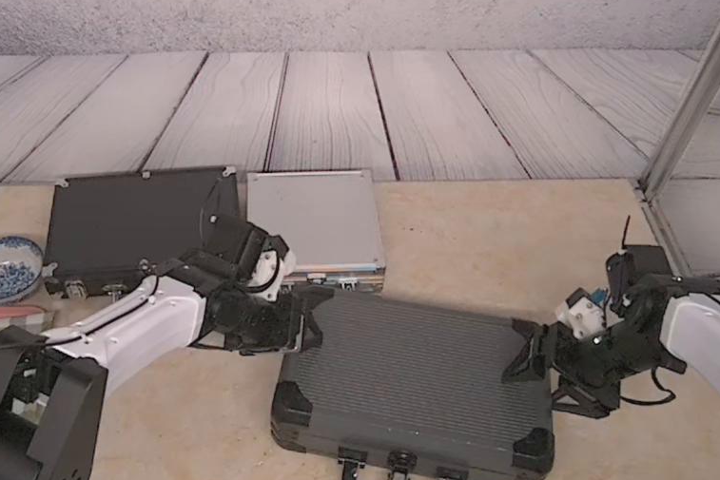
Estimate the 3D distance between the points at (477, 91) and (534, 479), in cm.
59.8
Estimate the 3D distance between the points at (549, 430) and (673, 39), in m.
0.624
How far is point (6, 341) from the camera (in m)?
0.533
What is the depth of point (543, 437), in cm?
83.4
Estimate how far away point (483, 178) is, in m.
1.265
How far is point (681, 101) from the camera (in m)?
1.136
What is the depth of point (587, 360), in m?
0.788
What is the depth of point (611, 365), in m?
0.766
